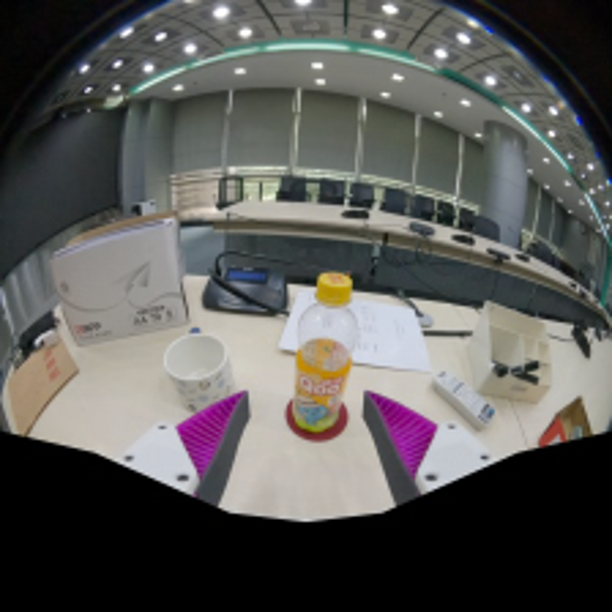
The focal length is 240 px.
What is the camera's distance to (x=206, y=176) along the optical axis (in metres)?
4.159

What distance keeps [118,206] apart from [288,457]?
15.115 ft

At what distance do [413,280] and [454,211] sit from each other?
4289 millimetres

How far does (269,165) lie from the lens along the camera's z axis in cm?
422.9

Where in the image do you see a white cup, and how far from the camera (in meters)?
(195, 364), 0.349 meters

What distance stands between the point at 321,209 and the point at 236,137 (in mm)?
3489

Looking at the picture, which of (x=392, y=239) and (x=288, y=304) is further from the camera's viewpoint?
(x=392, y=239)

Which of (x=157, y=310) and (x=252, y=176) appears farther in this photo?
(x=252, y=176)

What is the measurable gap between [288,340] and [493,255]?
6.034 feet

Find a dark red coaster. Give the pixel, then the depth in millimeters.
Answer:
(321, 435), 288 millimeters

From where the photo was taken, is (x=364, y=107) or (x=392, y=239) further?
(x=364, y=107)

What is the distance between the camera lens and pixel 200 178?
4165 mm

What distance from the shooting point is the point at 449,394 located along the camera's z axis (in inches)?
12.90

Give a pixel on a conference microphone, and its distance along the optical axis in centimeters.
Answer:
(247, 282), 55.9 centimeters

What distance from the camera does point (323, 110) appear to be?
3660 mm

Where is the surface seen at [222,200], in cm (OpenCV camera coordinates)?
(-167.2, -209.1, 425.3)

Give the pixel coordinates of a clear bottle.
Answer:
(326, 367)

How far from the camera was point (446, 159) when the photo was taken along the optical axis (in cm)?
425.6

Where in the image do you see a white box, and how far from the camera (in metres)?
(116, 280), 0.341 metres

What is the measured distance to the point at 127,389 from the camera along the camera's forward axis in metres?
0.302

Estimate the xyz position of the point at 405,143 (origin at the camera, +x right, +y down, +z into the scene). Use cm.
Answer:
(223.8, -364.3, 409.0)

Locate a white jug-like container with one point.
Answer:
(512, 351)

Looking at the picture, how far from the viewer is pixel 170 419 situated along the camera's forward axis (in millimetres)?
278
